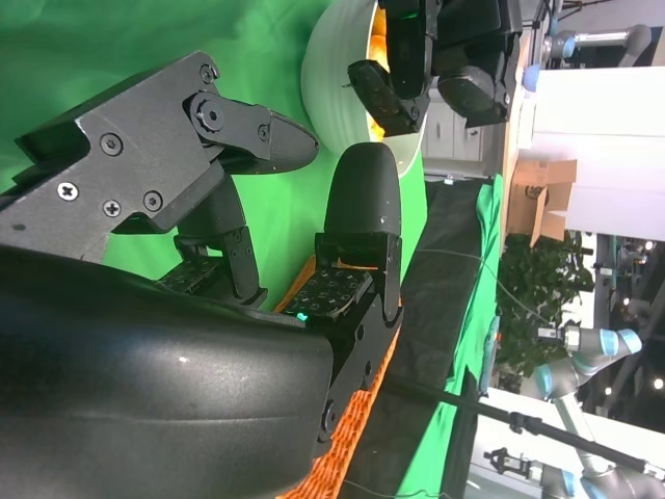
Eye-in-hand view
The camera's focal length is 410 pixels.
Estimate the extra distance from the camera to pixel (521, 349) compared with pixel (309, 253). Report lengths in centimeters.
336.3 cm

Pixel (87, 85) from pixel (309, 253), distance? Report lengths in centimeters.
28.3 cm

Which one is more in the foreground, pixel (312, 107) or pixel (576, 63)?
pixel (312, 107)

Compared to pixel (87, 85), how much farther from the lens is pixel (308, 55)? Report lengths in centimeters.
14.8 cm

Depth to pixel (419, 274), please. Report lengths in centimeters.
114.9 cm

